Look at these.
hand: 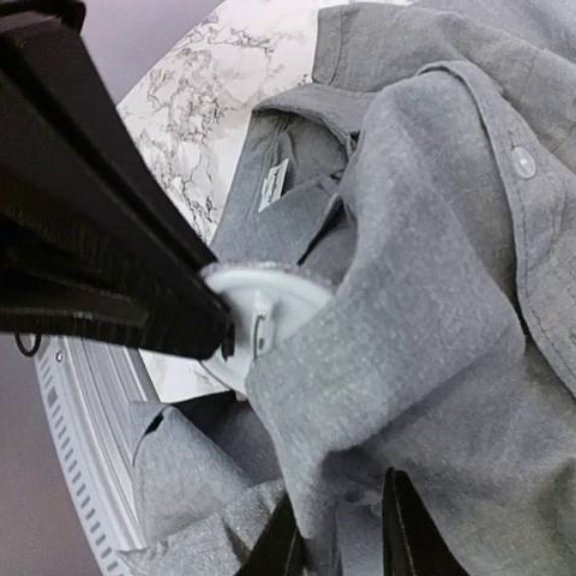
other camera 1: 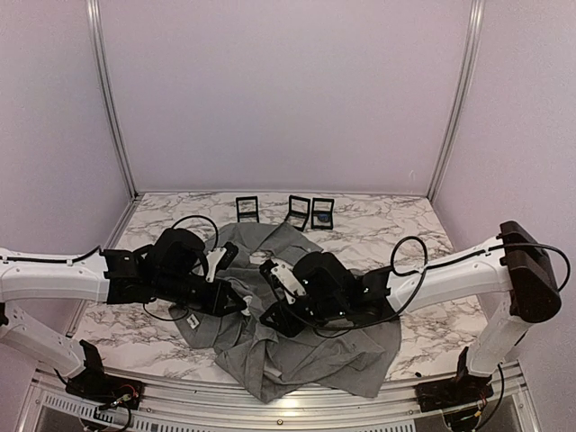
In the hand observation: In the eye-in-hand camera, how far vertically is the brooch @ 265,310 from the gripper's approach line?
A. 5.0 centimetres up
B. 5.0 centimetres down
A
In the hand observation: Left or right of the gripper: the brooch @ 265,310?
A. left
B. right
A
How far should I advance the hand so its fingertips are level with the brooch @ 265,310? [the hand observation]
0.5 centimetres.
